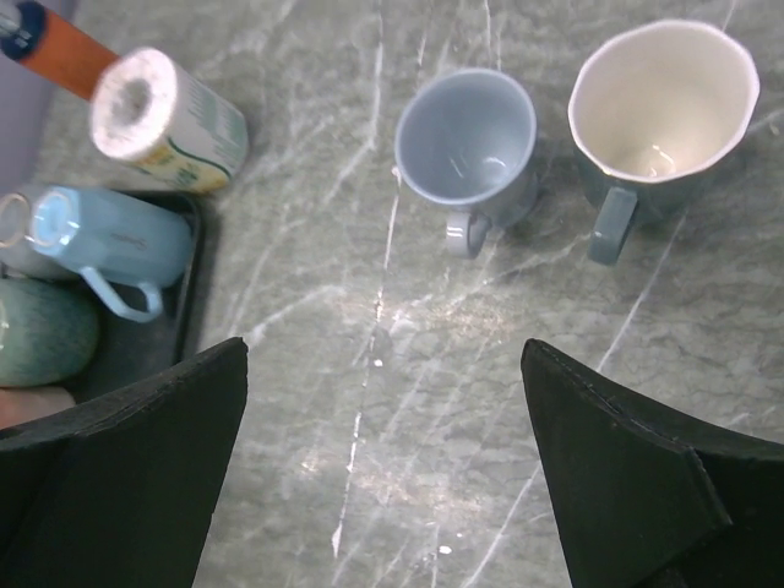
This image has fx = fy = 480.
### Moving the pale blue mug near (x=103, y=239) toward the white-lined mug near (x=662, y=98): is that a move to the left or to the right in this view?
right

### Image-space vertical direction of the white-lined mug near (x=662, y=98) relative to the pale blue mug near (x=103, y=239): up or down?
up

